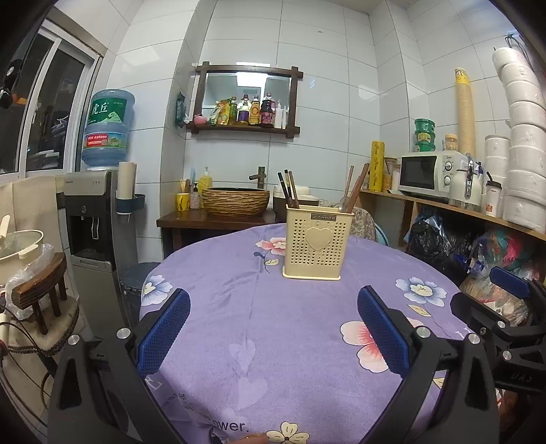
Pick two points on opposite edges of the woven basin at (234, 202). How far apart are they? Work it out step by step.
True size ≈ 14.3 cm
Opposite edges: (234, 216), (235, 187)
Size in the image = √((235 - 234)² + (216 - 187)²) = 29 px
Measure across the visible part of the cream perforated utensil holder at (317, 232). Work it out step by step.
True size ≈ 12.9 cm
Opposite edges: (286, 241), (346, 245)
Size in the image = √((346 - 286)² + (245 - 241)²) = 60 px
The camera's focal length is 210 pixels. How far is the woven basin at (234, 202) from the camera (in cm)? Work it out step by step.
Distance from the camera = focal length · true size / size in the image = 210 · 14.3 / 29 = 103.6 cm
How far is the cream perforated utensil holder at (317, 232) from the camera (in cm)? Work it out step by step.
Distance from the camera = focal length · true size / size in the image = 210 · 12.9 / 60 = 45.1 cm
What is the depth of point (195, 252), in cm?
54.2
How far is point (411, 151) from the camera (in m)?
1.10
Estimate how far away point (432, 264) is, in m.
0.71
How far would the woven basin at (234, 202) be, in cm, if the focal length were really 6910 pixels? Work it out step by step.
Distance from the camera = focal length · true size / size in the image = 6910 · 14.3 / 29 = 3407.3 cm
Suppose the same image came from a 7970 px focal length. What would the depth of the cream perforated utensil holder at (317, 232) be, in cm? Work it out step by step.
Distance from the camera = focal length · true size / size in the image = 7970 · 12.9 / 60 = 1713.5 cm
